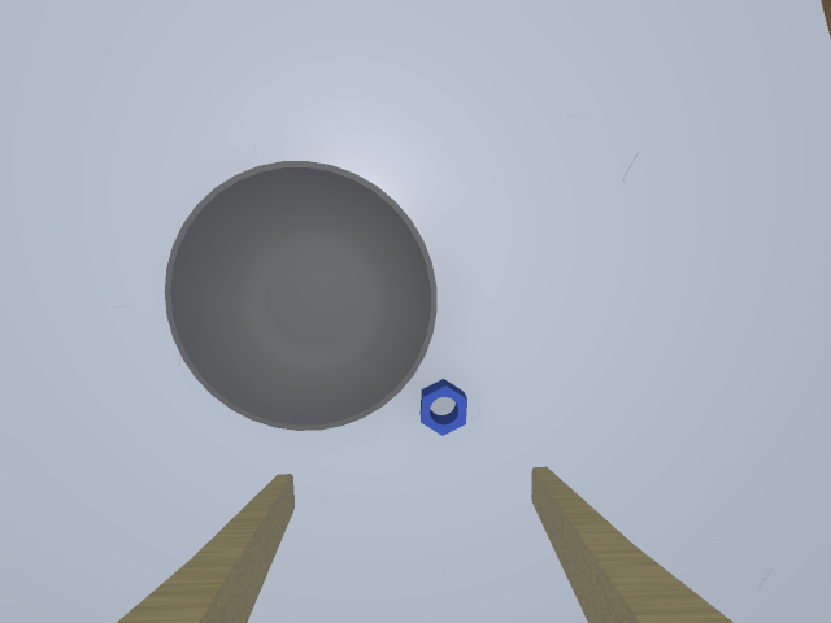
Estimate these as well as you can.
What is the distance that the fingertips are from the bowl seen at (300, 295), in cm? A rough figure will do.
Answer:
12 cm
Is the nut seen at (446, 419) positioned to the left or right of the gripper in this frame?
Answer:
right
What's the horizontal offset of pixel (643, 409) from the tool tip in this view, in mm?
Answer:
right 142 mm
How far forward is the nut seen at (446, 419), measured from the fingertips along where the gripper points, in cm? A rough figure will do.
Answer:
8 cm
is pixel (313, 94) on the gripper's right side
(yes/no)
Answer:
no
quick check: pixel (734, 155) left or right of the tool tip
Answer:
right
